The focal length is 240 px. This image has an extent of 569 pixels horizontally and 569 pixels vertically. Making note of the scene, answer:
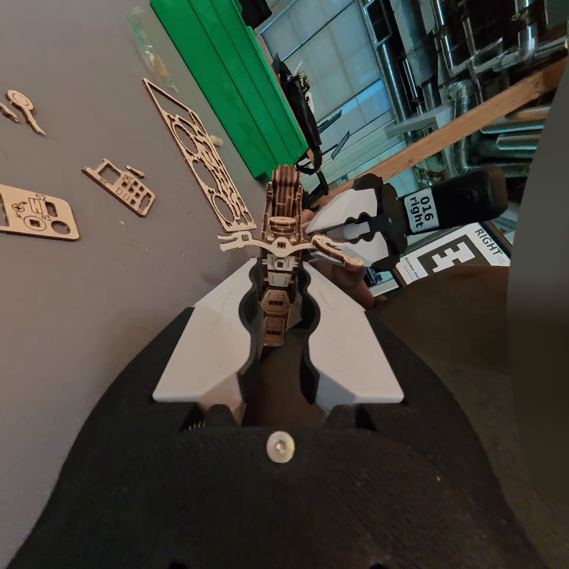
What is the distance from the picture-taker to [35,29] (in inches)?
5.87

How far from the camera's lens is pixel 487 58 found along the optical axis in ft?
9.100

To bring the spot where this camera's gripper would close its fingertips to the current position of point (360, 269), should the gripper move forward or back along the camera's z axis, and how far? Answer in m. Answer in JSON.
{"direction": "forward", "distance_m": 0.116}

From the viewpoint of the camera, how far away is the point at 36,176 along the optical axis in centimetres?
11.5

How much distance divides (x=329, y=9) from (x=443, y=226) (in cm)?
704.2

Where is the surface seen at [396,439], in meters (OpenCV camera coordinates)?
(0.026, 0.036, 0.055)

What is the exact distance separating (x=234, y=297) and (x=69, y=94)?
7.03 inches

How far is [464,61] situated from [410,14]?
4.767ft

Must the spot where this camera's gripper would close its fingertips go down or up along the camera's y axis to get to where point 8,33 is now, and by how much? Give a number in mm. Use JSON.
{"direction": "up", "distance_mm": 125}

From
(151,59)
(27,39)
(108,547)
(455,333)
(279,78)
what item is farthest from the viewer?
(279,78)

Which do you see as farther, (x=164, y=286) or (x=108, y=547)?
(x=164, y=286)

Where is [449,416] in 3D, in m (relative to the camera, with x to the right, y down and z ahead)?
(0.041, 0.033, 0.060)

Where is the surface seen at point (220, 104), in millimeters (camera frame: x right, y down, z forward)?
(-101, -287, 380)

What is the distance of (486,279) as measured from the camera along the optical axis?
0.260 m

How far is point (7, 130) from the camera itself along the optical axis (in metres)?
0.112

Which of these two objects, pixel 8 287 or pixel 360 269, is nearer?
pixel 8 287

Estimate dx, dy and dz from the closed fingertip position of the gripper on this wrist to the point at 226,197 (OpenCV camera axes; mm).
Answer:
(-70, -91, 134)

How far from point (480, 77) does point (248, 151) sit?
4188mm

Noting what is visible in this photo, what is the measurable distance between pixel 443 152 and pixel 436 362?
4.395 metres

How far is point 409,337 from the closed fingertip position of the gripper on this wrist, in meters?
0.165

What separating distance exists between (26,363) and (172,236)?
11.6 cm

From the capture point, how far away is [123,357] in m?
0.116

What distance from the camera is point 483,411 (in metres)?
0.165

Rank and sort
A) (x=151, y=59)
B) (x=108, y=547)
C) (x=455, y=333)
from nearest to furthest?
(x=108, y=547), (x=455, y=333), (x=151, y=59)

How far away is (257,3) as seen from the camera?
7.358ft

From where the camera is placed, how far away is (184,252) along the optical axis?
7.32 inches

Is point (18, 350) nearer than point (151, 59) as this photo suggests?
Yes
